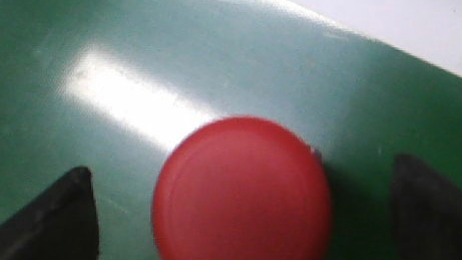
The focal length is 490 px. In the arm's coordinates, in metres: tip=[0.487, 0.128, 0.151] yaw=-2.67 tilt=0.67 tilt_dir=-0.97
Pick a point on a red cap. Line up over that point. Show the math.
Red cap: pixel (243, 212)
Going straight down, the gripper lands at: (249, 200)
Offset right in the picture ≈ 0.000 m
Offset up in the picture ≈ -0.003 m
Picture right, in the arm's axes = (cos(yaw), sin(yaw)) = (cos(-2.67), sin(-2.67)) = (-0.891, -0.454)
Picture up, in the arm's axes = (-sin(yaw), cos(yaw)) = (0.454, -0.891)
Move = offset right × picture right + offset up × picture up = 0.000 × (-0.891, -0.454) + (-0.003) × (0.454, -0.891) = (-0.001, 0.003) m
Goal = tip + move = (0.487, 0.128) + (-0.001, 0.003) = (0.486, 0.131) m
Distance to move = √((-0.001)² + 0.003²) = 0.003 m
Lined up before the move (within 0.02 m)? 0.003 < 0.02, so yes
